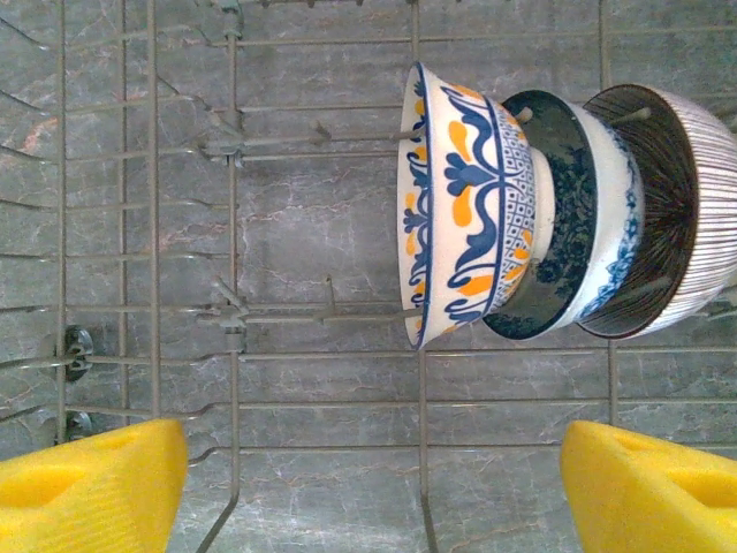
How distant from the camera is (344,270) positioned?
294 millimetres

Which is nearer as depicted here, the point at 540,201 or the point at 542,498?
the point at 540,201

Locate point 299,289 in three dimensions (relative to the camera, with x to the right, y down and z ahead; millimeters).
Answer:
(-48, 11, 294)

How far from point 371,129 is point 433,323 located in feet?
0.571

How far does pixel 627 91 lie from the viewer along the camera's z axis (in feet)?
0.601

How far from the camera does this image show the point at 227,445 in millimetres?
293

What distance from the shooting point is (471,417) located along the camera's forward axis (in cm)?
28.9

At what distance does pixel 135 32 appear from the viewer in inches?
11.93

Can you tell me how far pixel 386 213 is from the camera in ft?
0.966

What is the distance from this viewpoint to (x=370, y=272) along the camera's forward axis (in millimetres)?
293

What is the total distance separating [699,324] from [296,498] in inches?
11.16

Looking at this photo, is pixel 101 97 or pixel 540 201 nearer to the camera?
pixel 540 201

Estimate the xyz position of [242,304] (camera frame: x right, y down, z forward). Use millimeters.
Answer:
(-85, 21, 291)

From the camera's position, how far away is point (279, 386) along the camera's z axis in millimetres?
293

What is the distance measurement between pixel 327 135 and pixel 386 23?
0.085 meters

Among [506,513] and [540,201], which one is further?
[506,513]

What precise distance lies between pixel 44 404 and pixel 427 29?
1.168 ft

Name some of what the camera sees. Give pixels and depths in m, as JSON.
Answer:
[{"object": "rack floor", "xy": [311, 380], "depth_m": 0.292}]
